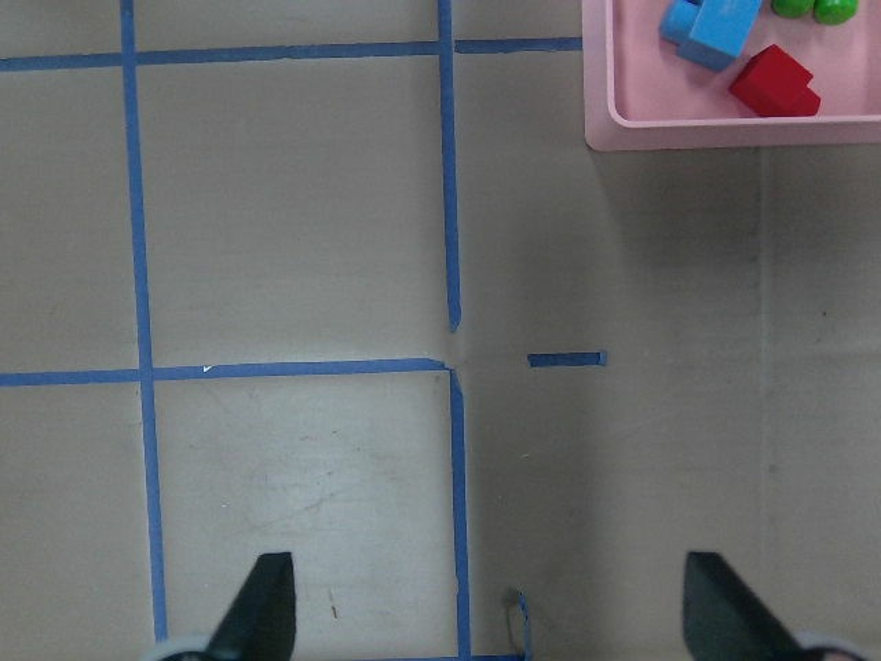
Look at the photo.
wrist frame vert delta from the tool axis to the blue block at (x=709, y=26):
24 cm up
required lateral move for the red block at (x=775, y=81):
Right
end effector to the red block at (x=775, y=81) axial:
32 cm
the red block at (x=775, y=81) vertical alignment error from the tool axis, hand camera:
20 cm up
